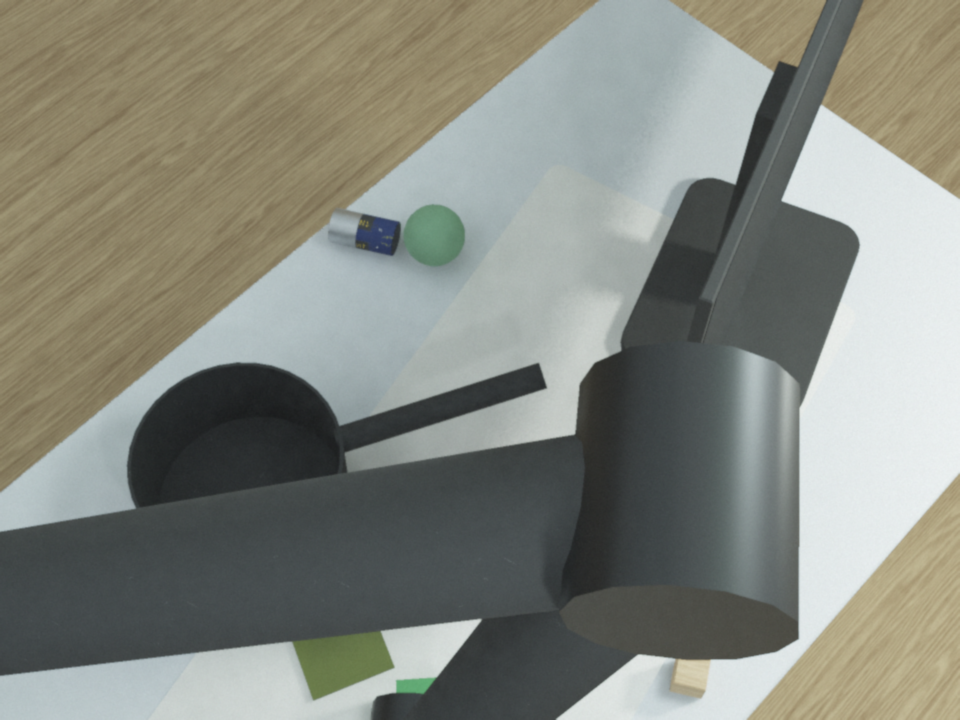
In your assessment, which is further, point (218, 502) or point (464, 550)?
point (218, 502)

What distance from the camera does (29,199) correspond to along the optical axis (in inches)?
80.66

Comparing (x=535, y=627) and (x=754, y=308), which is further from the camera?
(x=754, y=308)

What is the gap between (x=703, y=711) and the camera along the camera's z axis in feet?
3.474

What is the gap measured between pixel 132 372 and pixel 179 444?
0.799 metres

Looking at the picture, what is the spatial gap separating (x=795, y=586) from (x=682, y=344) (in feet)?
0.264

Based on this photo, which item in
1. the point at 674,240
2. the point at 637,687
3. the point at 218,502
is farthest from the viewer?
the point at 674,240

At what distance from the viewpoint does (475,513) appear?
43.0cm

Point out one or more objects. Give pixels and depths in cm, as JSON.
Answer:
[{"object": "battery", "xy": [364, 231], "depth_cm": 123.4}, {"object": "block", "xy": [690, 677], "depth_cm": 104.6}]

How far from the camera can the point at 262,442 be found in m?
1.163

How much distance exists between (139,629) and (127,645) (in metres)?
0.012

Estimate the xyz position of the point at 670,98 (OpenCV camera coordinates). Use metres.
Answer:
(0.190, -0.261, 1.346)

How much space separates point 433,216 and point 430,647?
0.382 metres

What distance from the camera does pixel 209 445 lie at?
3.810 feet

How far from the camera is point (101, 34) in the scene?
7.226 ft

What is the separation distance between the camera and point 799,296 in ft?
4.019

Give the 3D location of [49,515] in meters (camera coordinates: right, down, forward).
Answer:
(-0.363, 0.131, 1.136)

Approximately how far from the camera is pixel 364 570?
1.455 feet
